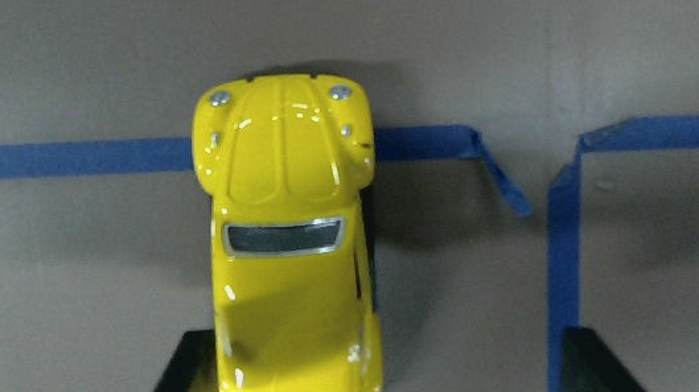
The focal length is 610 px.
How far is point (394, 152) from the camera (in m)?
0.184
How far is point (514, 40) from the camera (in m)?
0.179
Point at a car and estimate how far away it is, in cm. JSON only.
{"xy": [283, 152], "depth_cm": 15.8}
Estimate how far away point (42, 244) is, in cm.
18.6
